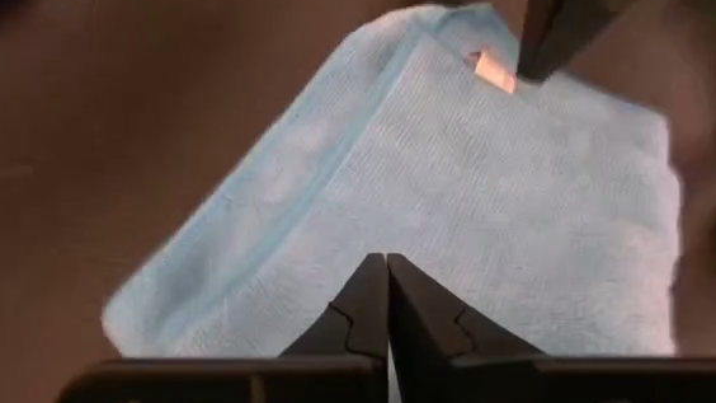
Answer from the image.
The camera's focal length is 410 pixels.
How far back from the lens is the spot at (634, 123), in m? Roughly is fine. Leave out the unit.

0.20

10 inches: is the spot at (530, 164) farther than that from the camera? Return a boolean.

False

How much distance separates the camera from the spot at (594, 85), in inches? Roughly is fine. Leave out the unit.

8

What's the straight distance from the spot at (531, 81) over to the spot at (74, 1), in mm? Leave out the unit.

205

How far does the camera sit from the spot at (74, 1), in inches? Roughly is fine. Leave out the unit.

7

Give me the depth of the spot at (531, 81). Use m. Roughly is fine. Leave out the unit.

0.19

